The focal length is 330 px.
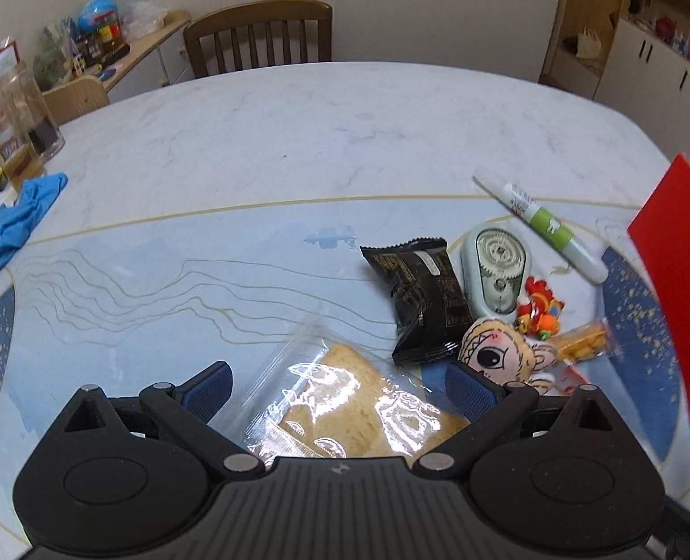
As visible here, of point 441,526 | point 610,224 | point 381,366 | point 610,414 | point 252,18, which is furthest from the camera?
point 252,18

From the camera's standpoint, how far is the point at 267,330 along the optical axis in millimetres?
196

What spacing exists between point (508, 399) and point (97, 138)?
0.532 meters

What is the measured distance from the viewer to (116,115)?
37.9 cm

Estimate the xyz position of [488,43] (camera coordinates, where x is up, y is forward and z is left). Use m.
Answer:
(0.849, 0.894, -0.517)

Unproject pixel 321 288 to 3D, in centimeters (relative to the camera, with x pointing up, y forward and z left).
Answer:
(-0.5, 21.1, 1.5)

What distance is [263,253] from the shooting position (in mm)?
227

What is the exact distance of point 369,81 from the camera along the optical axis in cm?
37.7

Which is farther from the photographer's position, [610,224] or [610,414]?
[610,224]

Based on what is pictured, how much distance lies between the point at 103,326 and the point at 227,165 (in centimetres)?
17.8

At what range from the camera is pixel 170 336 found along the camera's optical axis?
192mm

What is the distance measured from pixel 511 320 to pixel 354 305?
0.096m

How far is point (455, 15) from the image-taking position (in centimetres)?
80.8

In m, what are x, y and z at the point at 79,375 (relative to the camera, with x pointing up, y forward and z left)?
(-0.066, 0.173, 0.187)

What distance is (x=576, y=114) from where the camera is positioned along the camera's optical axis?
0.372 metres

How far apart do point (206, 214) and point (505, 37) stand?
1.239 m

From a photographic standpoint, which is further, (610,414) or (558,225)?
(558,225)

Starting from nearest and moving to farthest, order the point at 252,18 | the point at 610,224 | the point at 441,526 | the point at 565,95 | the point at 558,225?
the point at 441,526 → the point at 558,225 → the point at 610,224 → the point at 565,95 → the point at 252,18

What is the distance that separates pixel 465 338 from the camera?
0.521 feet

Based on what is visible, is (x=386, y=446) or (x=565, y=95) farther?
(x=565, y=95)

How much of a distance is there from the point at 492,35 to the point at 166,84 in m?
1.066

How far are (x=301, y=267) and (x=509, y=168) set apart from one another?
0.728ft

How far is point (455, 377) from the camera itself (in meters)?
0.124
